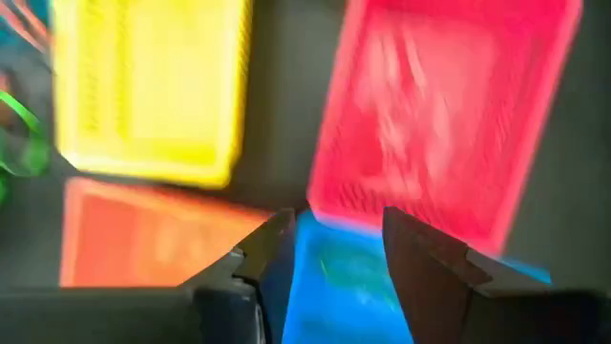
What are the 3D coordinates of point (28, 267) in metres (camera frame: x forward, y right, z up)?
(0.292, -0.264, -0.090)

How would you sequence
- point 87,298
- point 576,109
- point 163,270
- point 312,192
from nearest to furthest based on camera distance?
1. point 87,298
2. point 312,192
3. point 576,109
4. point 163,270

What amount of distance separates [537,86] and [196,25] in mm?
235

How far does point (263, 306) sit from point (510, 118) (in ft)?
0.621

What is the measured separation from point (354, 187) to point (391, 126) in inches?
2.12

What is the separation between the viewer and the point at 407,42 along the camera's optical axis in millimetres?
223

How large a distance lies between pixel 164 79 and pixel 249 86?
70mm

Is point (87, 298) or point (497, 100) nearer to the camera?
point (87, 298)

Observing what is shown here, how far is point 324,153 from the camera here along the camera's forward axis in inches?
7.36

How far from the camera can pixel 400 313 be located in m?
0.240

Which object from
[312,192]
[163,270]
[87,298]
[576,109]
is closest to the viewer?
[87,298]

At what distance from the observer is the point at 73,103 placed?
203 millimetres

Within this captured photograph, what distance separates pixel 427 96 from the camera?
0.226 meters

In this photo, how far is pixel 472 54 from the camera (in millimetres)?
217

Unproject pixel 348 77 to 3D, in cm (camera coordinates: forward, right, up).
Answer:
(19.2, 2.6, 5.8)

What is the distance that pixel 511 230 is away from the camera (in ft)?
0.765

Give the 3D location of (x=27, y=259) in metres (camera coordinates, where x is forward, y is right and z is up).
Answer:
(0.292, -0.265, -0.083)

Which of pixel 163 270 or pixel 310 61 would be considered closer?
pixel 310 61

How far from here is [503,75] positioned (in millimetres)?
199

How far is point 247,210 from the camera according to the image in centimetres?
25.8

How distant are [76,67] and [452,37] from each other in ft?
0.834

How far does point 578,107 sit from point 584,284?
0.430 ft

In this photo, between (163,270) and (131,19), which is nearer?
(131,19)
